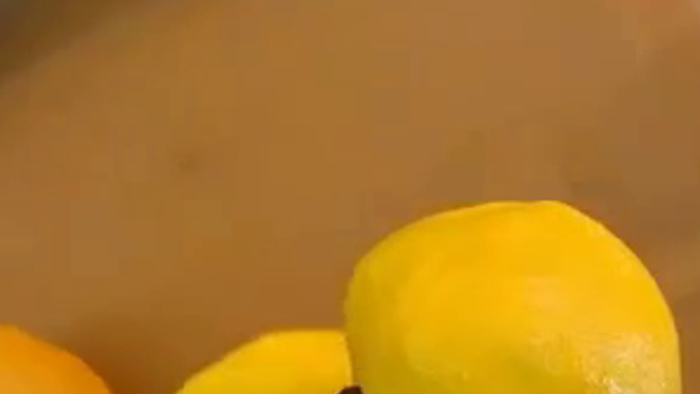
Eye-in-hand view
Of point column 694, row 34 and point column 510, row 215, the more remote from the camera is point column 694, row 34.
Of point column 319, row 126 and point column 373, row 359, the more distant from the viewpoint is point column 319, row 126.
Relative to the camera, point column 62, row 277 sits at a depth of 223 mm.
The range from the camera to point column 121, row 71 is 229 mm.
